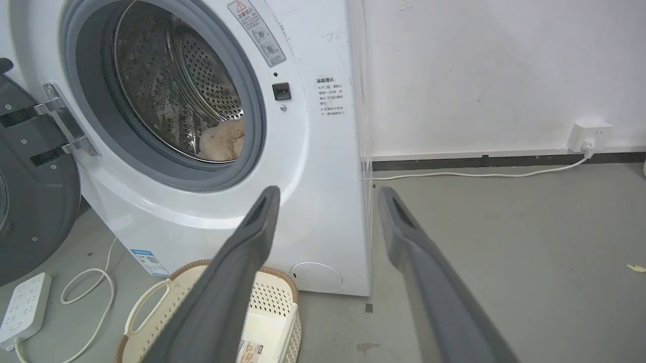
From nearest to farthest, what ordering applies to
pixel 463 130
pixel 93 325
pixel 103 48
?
pixel 103 48 → pixel 93 325 → pixel 463 130

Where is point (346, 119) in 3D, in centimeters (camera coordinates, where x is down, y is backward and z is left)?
(-7.5, -31.4, -3.3)

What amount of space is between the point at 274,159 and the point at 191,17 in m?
0.209

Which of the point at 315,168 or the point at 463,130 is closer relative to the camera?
the point at 315,168

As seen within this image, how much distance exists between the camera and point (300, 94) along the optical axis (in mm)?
325

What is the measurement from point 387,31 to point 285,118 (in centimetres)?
54.6

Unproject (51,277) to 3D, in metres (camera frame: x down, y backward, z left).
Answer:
(0.337, -0.785, 0.912)

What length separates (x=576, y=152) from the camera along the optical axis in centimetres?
78.0

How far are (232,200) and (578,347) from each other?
2.294 ft

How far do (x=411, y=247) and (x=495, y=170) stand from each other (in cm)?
97.3

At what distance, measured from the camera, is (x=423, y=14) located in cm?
66.3

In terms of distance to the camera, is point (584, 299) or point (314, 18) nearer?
point (314, 18)

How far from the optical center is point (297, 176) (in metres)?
0.386

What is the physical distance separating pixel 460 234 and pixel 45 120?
3.058 ft

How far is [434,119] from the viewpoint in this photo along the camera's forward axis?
822 mm

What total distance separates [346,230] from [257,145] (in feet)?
0.676

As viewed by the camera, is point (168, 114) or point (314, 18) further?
point (168, 114)

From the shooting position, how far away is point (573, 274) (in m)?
0.527

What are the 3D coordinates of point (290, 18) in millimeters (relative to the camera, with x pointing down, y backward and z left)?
(-171, -262, 32)

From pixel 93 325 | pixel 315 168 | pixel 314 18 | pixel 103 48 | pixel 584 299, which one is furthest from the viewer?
pixel 93 325

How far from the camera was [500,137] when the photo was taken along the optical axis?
0.812 metres

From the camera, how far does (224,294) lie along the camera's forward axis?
0.207 feet

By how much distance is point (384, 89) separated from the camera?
799 millimetres
